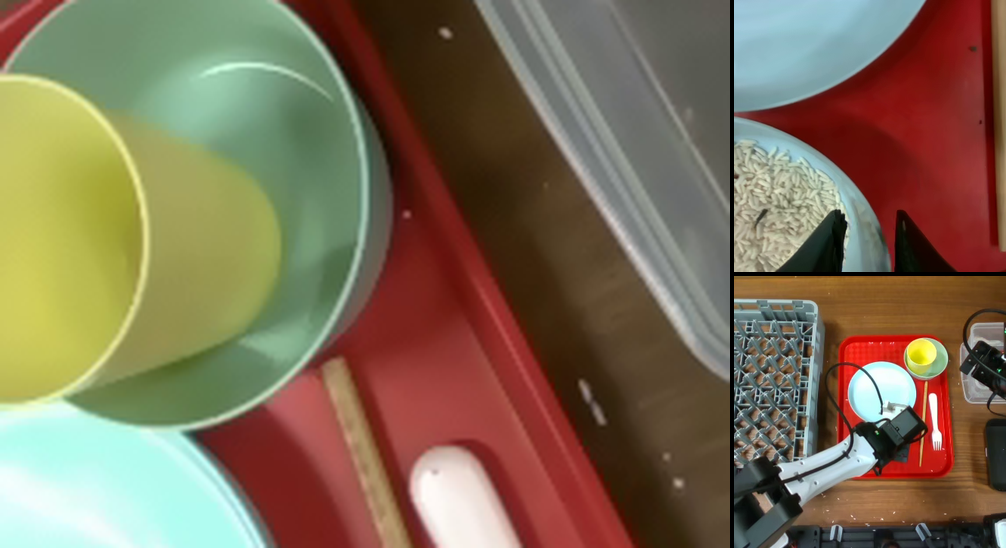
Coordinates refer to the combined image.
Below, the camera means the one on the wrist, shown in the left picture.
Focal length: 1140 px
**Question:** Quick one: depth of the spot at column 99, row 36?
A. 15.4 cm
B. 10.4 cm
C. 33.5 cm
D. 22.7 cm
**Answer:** C.

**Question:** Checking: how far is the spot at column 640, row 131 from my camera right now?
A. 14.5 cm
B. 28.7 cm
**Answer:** B.

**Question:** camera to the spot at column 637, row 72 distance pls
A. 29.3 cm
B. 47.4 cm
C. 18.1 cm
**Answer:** A.

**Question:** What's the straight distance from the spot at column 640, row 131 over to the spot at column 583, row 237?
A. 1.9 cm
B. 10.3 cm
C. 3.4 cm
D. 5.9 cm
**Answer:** C.

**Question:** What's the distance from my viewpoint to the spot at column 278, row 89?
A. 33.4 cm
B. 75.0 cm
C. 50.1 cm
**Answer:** A.

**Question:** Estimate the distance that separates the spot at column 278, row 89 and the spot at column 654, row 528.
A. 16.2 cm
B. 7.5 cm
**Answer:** A.

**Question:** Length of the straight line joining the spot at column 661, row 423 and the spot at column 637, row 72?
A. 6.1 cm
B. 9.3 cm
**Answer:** B.

